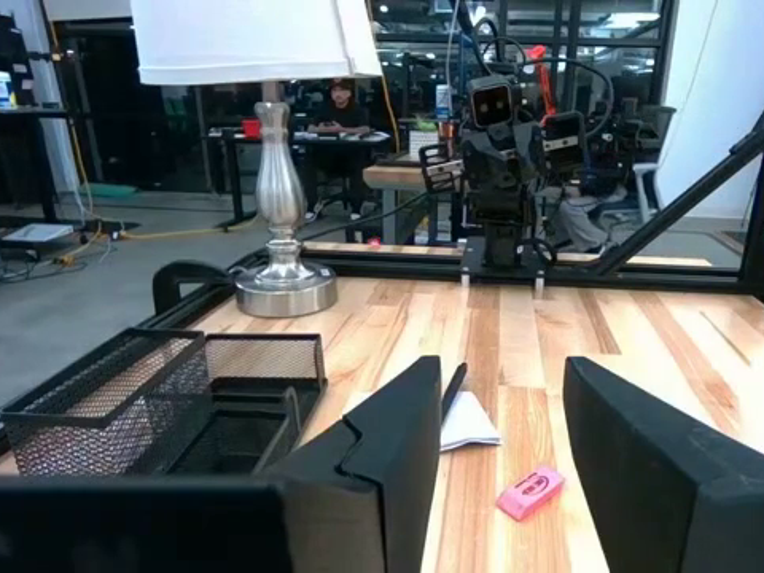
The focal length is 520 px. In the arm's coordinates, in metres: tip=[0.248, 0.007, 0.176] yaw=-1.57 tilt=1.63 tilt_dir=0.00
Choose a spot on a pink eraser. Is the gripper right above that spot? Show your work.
Pink eraser: at (540, 486)
Going straight down, the gripper lands: below the picture
Gap right in the picture ≈ 0.048 m
Gap up in the picture ≈ 0.194 m
Picture right, in the arm's axes = (cos(yaw), sin(yaw)) = (cos(-1.57), sin(-1.57)) = (0.001, -1.000)
Picture up, in the arm's axes = (-sin(yaw), cos(yaw)) = (1.000, 0.001)
Move = gap right × picture right + gap up × picture up = 0.048 × (0.001, -1.000) + 0.194 × (1.000, 0.001) = (0.194, -0.048) m
Target = tip + move = (0.248, 0.007) + (0.194, -0.048) = (0.442, -0.041) m
Distance to move = √(0.194² + (-0.048)²) = 0.200 m
Lined up (within 0.02 m)? 0.200 ≥ 0.02, so no
